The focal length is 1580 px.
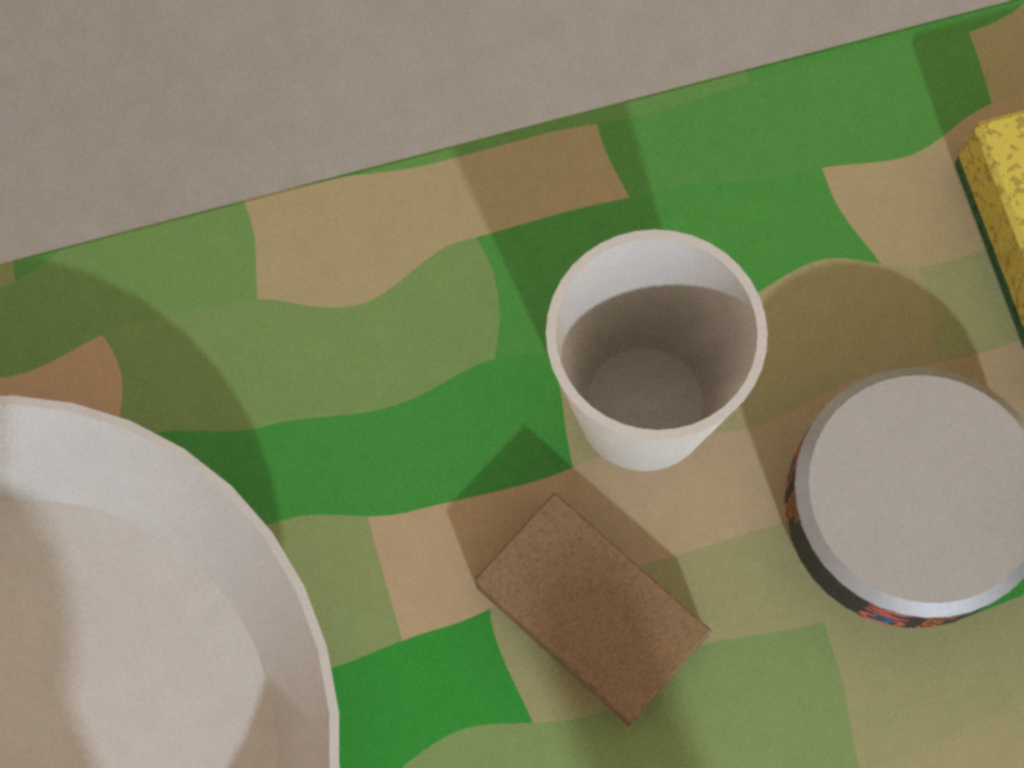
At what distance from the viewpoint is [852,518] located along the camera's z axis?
1.699ft

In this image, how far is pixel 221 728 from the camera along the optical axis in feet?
1.760

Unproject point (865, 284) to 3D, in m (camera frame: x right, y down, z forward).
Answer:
(0.130, -0.036, 0.577)

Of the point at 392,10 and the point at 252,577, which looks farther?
the point at 392,10

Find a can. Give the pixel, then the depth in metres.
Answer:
(911, 498), 0.519 metres

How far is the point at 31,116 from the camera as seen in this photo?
56.70 inches

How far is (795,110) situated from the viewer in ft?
1.961

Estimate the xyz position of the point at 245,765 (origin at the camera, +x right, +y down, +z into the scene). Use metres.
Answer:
(-0.090, 0.129, 0.533)

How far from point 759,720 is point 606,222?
0.189 meters

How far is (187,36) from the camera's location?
1.458 meters

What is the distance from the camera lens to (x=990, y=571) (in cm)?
51.1

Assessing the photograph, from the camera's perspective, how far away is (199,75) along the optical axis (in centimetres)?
144.6

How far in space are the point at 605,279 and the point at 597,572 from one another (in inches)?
3.91

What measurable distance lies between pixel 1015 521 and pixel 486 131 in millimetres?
963

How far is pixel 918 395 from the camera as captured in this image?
529mm

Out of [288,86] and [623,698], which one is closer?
[623,698]

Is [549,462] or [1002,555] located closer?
[1002,555]
